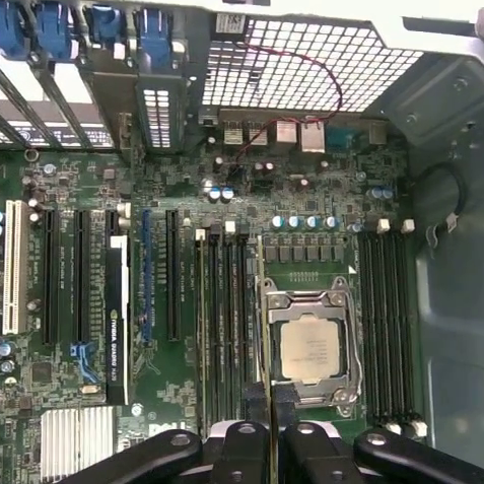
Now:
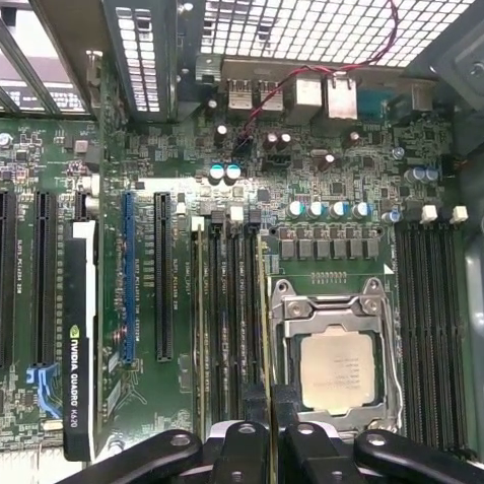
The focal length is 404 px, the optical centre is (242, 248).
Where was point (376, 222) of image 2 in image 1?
[343, 232]
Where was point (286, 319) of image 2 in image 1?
[269, 309]
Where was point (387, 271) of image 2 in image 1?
[351, 271]
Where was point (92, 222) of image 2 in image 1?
[125, 236]
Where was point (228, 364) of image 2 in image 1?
[224, 344]
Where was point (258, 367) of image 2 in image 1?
[247, 346]
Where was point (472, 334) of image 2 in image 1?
[420, 321]
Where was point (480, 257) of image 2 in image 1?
[427, 260]
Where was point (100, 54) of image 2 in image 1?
[130, 114]
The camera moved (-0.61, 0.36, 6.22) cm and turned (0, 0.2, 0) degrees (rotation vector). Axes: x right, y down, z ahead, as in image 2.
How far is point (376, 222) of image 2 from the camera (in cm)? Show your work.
In image 1: (343, 232)
Lens distortion: small
With the camera's turn undone = (343, 232) rotated by (0, -0.2, 0) degrees = (342, 232)
Shift in x = 342 - 376 = -34 px
Pixels from centre = 342 - 242 = 100 px
Depth = (focal length * move right - pixels from centre * move ahead) / shift = (404 * (-0.61) - 100 * 6.22) / (-34) = (-246.44 - 622) / (-34) = -868.44 / (-34) = 25.5 cm
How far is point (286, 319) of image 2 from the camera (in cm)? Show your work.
In image 1: (269, 309)
Lens distortion: small
With the camera's turn undone = (269, 309) rotated by (0, -0.2, 0) degrees = (268, 309)
Shift in x = 268 - 286 = -18 px
Pixels from centre = 268 - 242 = 26 px
Depth = (focal length * move right - pixels from centre * move ahead) / shift = (404 * (-0.61) - 26 * 6.22) / (-18) = (-246.44 - 161.72) / (-18) = -408.16 / (-18) = 22.7 cm
